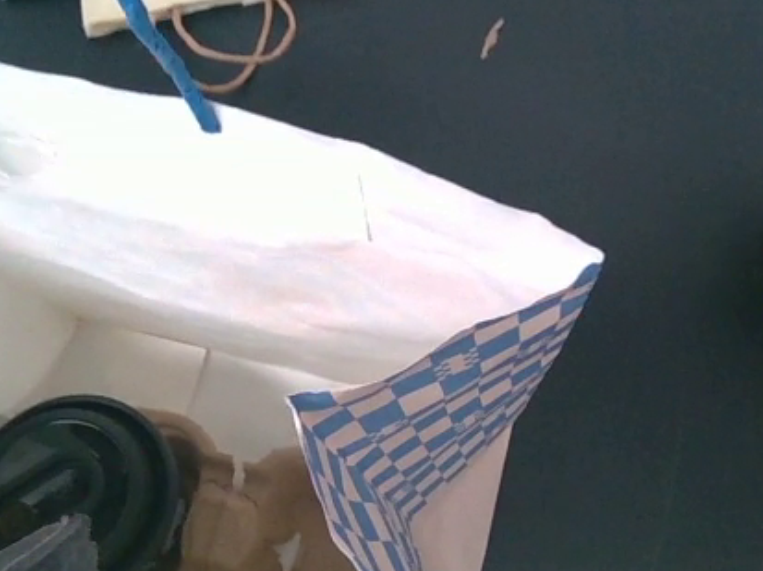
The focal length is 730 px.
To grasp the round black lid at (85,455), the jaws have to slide left.
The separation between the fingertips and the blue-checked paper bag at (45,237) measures 0.235 m.
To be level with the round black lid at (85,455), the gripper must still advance 0.176 m.
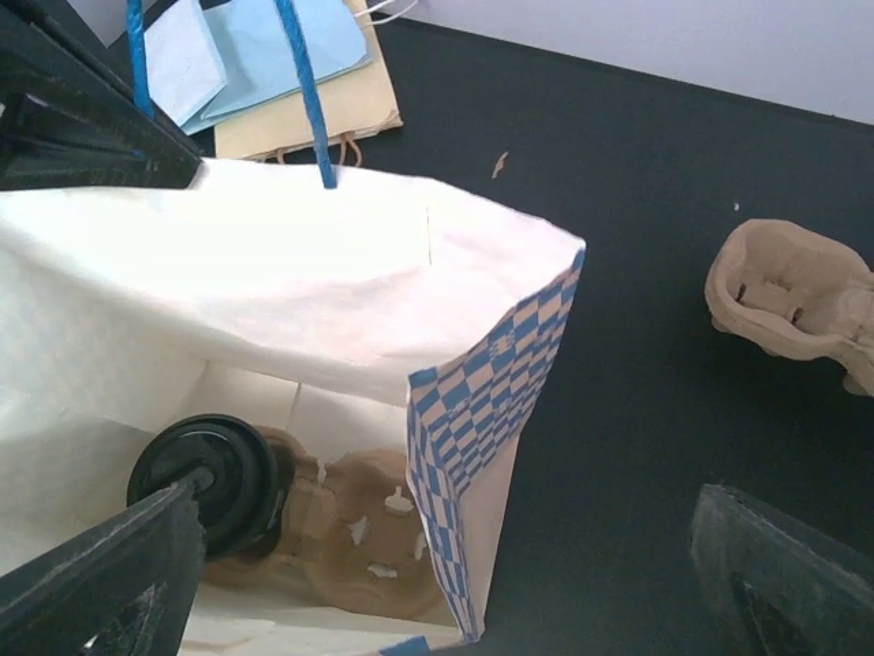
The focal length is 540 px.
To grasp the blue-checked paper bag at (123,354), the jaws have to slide left.
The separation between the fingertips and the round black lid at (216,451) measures 0.271 m.
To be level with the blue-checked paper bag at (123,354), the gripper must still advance 0.239 m.
